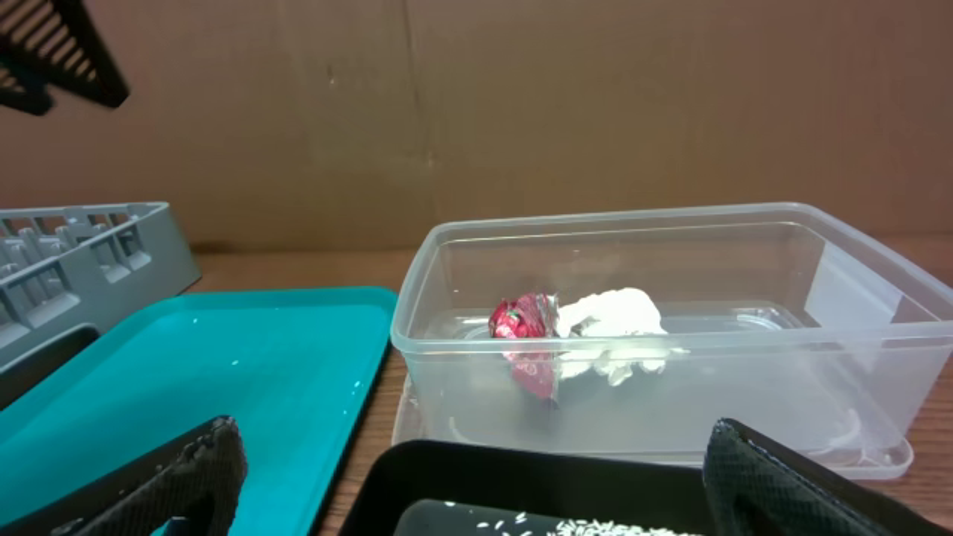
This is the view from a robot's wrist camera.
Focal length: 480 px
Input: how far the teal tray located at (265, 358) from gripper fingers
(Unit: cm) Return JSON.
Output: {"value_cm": 40.2}
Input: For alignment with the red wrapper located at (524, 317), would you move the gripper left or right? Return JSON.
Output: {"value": "right"}
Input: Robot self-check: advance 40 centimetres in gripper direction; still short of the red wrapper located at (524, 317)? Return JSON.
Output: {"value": false}
